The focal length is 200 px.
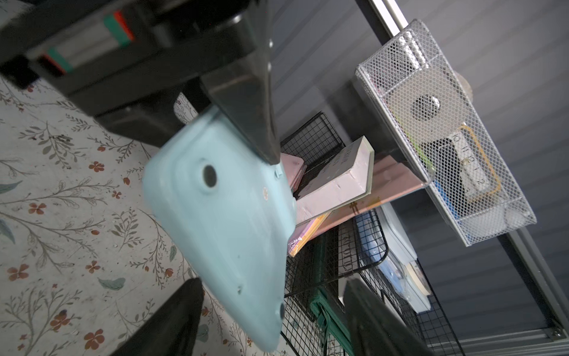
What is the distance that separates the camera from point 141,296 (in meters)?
0.246

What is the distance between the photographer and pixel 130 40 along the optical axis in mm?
49

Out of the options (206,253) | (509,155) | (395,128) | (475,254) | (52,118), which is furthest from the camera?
(475,254)

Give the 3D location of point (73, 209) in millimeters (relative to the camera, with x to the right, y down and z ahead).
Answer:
(-256, 35, 231)

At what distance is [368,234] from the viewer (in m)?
0.365

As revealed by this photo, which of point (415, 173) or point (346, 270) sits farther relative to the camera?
point (415, 173)

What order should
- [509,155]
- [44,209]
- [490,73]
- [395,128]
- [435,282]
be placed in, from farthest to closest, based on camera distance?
[435,282]
[509,155]
[490,73]
[395,128]
[44,209]

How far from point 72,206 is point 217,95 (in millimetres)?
293

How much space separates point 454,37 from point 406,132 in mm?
231

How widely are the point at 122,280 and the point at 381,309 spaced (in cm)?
29.5

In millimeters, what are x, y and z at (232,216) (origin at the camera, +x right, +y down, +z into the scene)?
(-23, 16, 88)

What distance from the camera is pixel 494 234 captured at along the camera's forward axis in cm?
38.4

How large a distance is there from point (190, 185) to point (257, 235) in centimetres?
5.2

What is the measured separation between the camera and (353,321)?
90mm

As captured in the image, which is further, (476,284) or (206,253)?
(476,284)

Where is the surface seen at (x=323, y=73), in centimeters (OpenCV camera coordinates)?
(9.5, -23.9, 49.3)

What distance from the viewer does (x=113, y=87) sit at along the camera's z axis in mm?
61

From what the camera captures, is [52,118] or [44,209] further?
[52,118]

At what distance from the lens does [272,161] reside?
0.416 ft

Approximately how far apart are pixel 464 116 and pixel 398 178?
0.493ft

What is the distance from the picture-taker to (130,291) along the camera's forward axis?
24.0cm

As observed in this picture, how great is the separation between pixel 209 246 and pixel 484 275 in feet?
2.411

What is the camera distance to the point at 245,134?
0.093 meters
